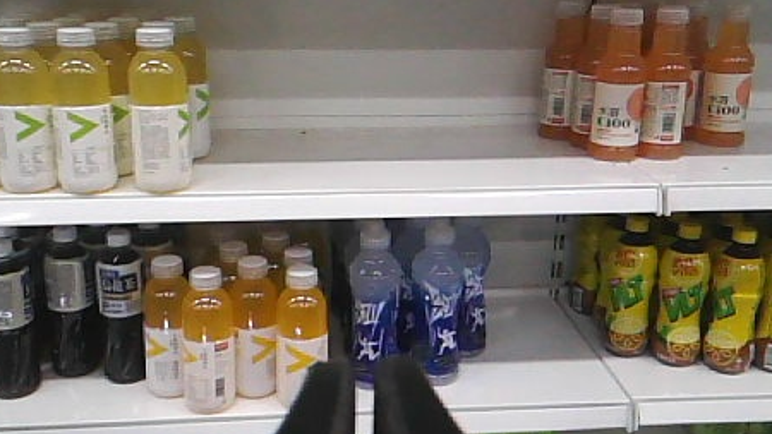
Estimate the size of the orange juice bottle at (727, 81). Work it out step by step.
Actual size ≈ 19.2 cm
Endpoints: (718, 144), (738, 7)
Size in the image = √((738 − 718)² + (144 − 7)²) = 138 px
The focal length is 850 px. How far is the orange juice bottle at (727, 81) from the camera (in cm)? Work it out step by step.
Distance = focal length × actual size ÷ size in the image = 850 × 19.2 ÷ 138 = 118.3 cm
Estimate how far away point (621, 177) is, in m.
1.066
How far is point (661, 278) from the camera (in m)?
1.180
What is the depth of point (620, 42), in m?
1.103
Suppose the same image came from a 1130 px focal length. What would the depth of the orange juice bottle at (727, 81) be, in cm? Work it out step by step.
Distance = focal length × actual size ÷ size in the image = 1130 × 19.2 ÷ 138 = 157.2 cm
